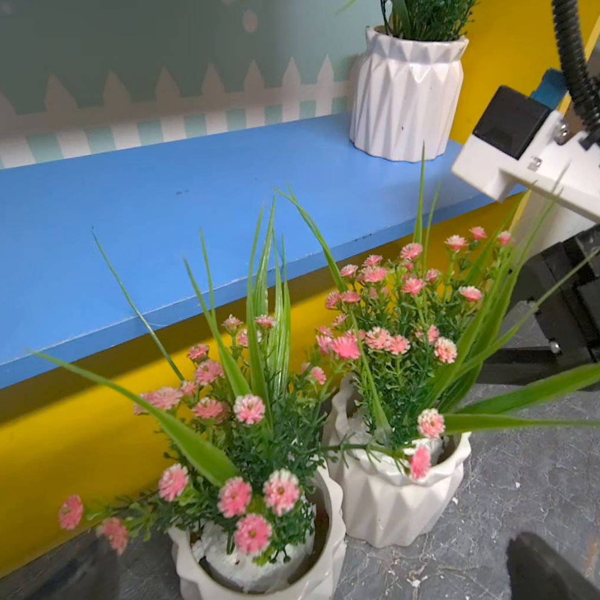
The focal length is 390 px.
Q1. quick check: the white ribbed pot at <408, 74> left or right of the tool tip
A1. right

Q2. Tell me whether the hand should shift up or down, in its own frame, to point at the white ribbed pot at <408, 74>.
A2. up

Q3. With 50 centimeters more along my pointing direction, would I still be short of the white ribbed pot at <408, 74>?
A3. nope

